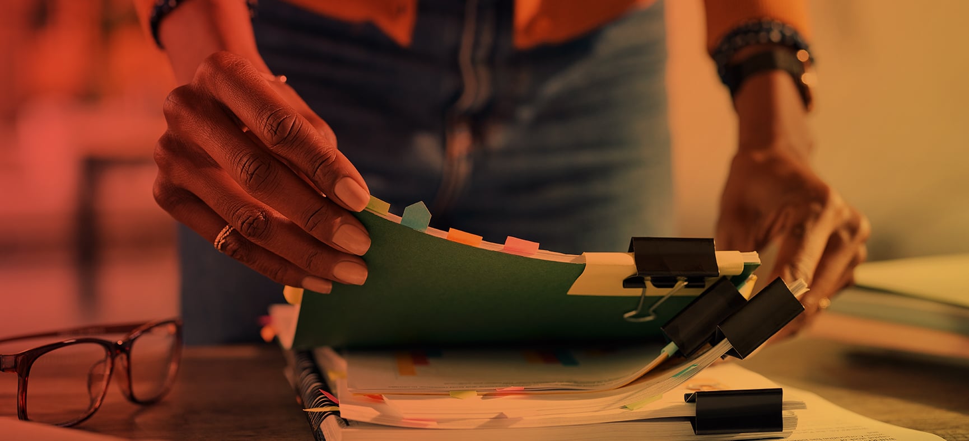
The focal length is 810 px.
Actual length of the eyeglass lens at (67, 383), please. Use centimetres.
5.9 cm
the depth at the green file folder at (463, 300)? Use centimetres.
45.9 cm
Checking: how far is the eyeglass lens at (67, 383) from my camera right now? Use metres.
0.461 m
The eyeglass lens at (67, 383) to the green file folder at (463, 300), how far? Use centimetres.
22.9 cm
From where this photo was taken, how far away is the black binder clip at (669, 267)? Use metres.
0.412 m
